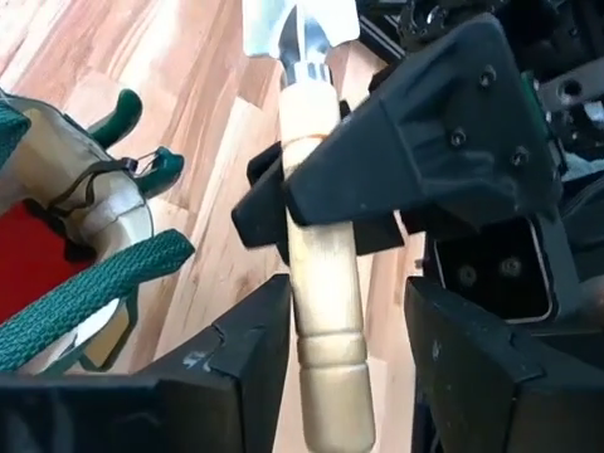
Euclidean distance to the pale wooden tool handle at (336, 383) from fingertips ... 2 cm
